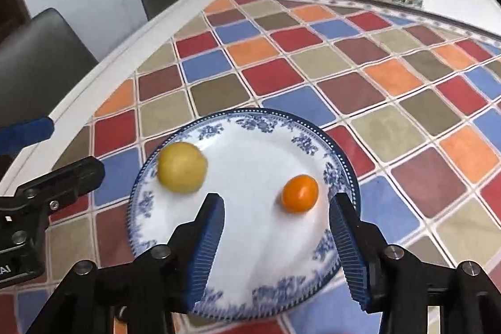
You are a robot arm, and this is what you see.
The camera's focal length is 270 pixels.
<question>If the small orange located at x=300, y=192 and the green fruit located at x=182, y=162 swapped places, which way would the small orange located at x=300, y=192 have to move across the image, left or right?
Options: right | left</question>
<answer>left</answer>
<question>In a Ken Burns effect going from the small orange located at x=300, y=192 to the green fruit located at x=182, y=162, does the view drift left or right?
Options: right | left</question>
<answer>left</answer>
